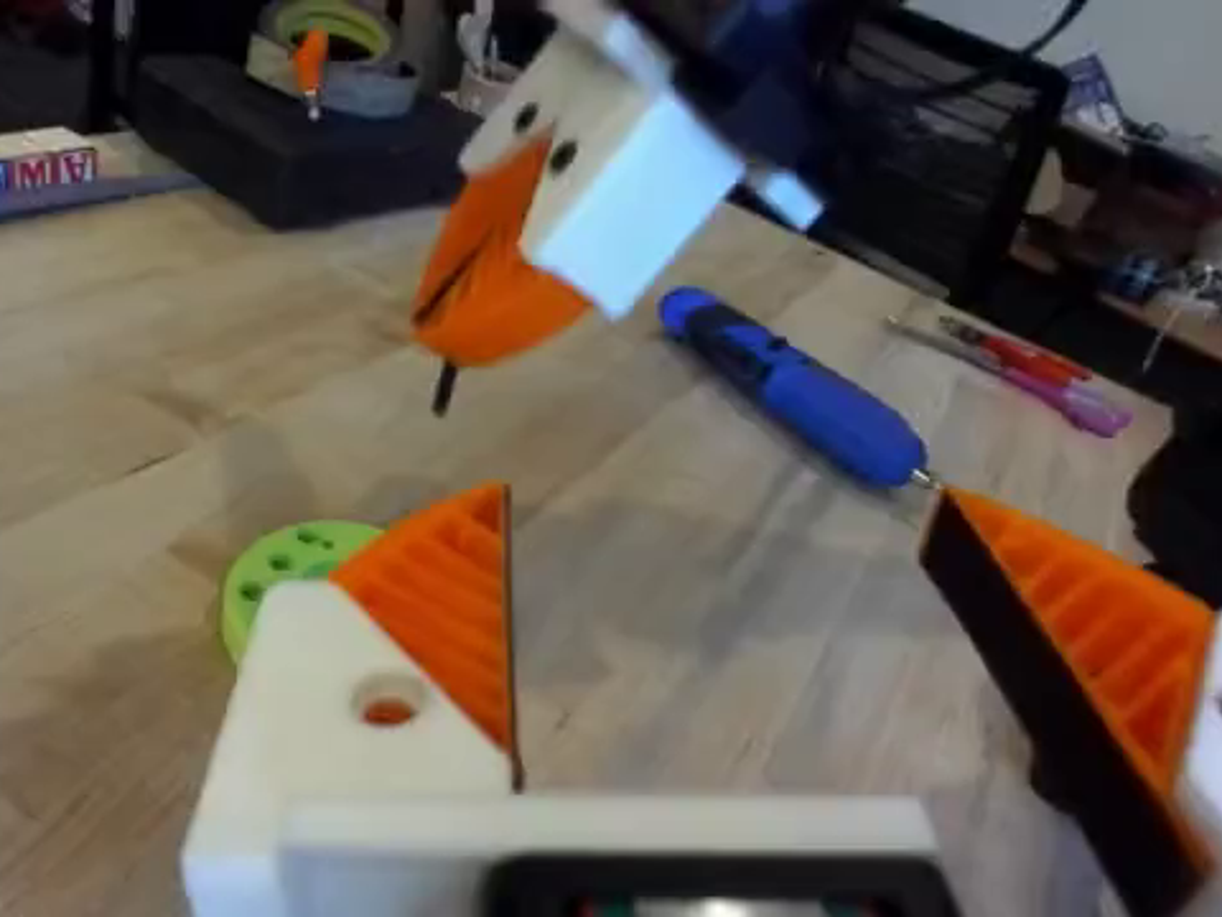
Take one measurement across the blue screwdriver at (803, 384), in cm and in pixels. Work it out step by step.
True size ~ 4.5 cm
Edges: (780, 421), (819, 361)
Size in pixels = sqrt((819 - 780)**2 + (421 - 361)**2) = 72 px
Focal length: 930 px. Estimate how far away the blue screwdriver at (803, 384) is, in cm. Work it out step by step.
Depth = focal length * true size / size in pixels = 930 * 4.5 / 72 = 58.1 cm
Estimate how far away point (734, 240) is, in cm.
88.1
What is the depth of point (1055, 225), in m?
1.712
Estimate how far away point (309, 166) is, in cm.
61.0
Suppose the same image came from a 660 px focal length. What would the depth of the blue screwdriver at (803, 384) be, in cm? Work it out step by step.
Depth = focal length * true size / size in pixels = 660 * 4.5 / 72 = 41.2 cm
